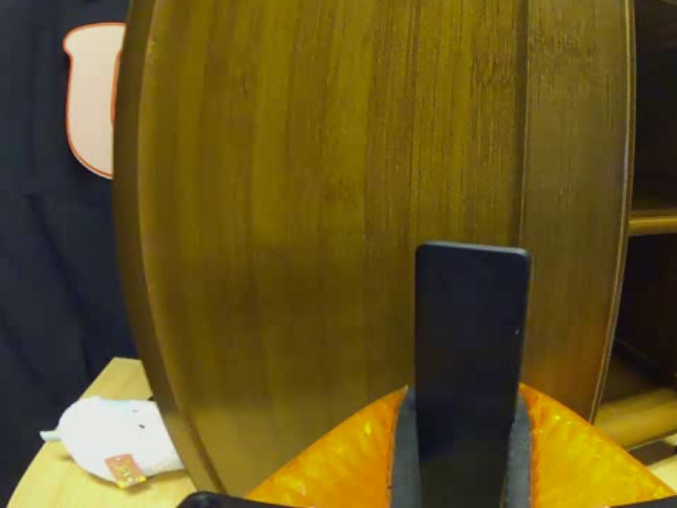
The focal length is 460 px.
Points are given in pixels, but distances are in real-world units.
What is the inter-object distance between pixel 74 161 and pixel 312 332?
75.2 cm

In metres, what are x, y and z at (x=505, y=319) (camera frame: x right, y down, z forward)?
(0.039, 0.019, 0.102)

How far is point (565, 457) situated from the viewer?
0.09m

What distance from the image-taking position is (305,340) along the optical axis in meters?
0.21

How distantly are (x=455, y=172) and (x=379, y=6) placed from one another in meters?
0.08

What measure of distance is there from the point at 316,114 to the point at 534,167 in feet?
0.29

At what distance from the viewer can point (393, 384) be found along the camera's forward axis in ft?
0.61

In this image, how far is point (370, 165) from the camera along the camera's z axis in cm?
17.0

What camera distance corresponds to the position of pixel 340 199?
0.589 ft

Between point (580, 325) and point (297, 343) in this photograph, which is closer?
point (580, 325)

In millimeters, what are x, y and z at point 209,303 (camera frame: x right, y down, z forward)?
(-71, 32, 241)

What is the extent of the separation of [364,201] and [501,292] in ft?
0.28

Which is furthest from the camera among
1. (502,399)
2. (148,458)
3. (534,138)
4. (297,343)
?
(148,458)

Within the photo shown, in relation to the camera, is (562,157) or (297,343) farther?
(297,343)

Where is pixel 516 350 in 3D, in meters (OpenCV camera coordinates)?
(0.041, 0.028, 0.102)

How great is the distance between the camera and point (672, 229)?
30.9cm

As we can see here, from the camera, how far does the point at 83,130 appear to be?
0.72 meters

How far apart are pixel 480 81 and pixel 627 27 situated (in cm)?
5.5

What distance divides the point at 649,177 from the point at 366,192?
506mm

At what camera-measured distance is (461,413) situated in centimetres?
11.1

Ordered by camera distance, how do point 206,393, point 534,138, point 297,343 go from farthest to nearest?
point 206,393 > point 297,343 > point 534,138

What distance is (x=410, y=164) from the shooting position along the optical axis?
162 millimetres
